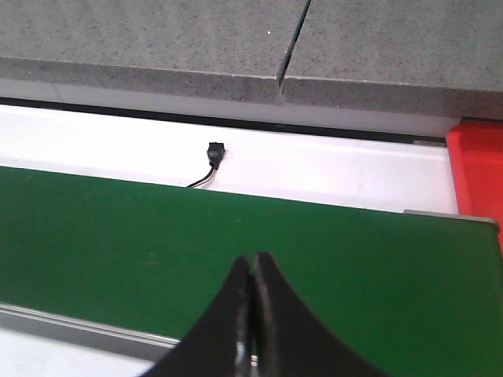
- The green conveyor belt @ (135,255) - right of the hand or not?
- no
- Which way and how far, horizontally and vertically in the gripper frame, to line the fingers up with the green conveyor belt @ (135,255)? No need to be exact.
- left: 11 centimetres; down: 12 centimetres
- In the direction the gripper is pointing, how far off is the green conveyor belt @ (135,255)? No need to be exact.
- approx. 20 centimetres
